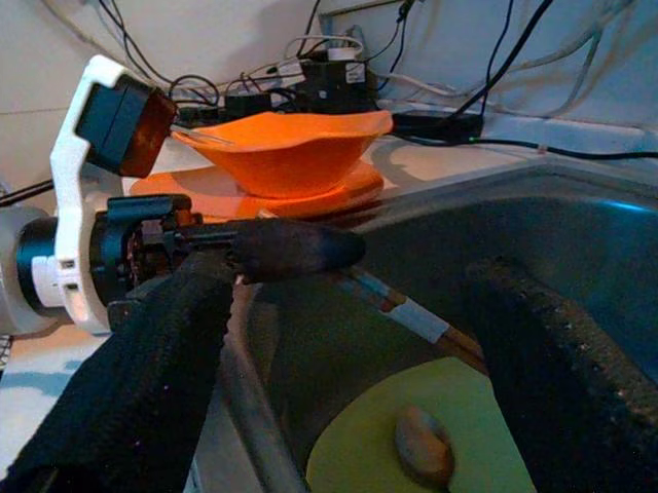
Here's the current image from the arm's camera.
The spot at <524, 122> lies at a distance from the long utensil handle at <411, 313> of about 15 inches.
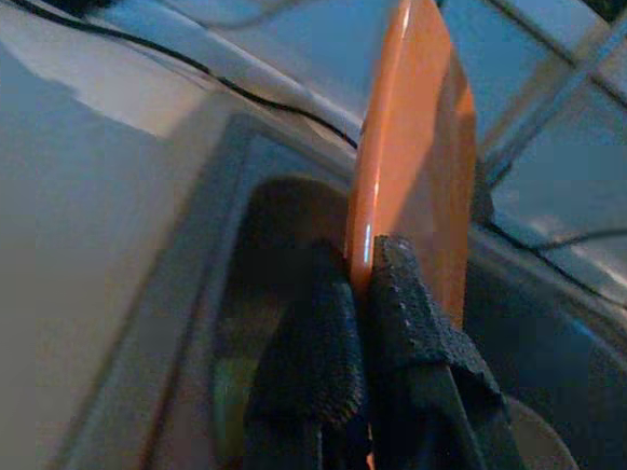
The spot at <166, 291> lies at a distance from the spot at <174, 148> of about 5 inches.
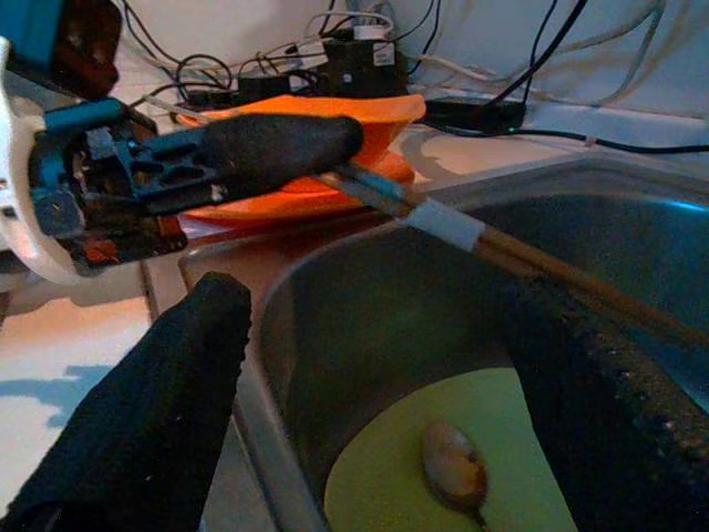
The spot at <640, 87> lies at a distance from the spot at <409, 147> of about 9 inches.
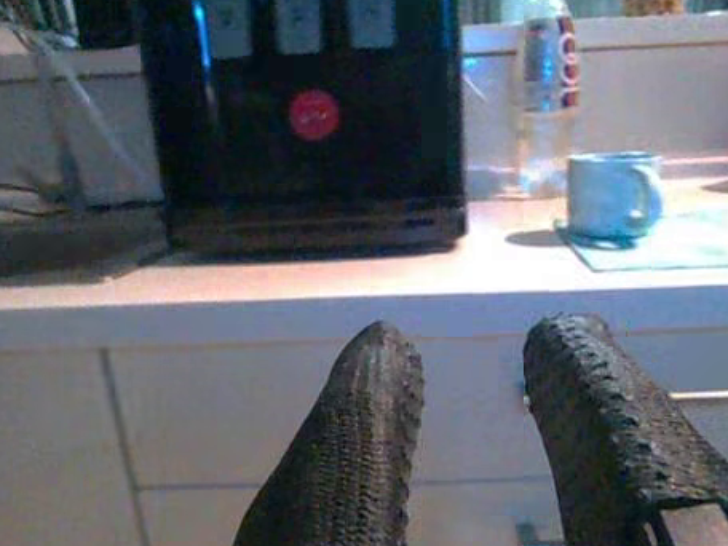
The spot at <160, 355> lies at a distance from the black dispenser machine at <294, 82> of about 11 inches.
